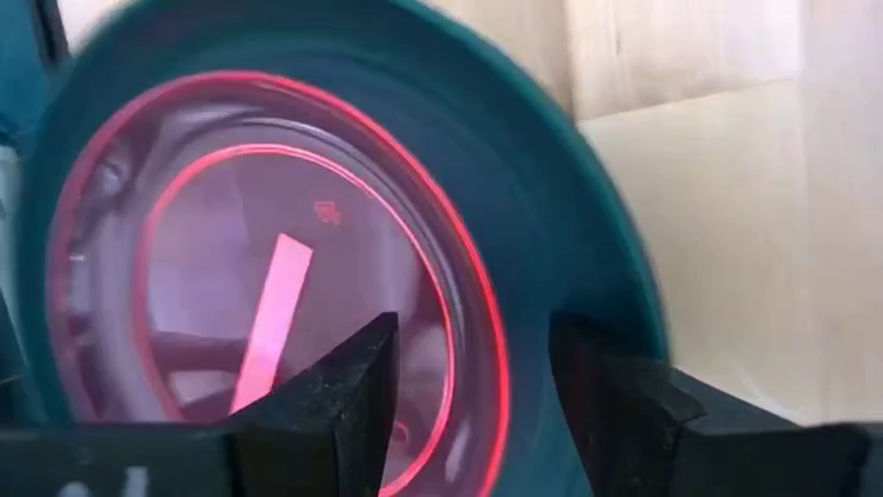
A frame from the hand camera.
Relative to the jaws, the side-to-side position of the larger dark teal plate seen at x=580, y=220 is 0.021 m right.
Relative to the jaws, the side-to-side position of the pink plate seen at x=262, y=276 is 0.064 m left.
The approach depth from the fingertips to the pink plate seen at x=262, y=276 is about 0.030 m.
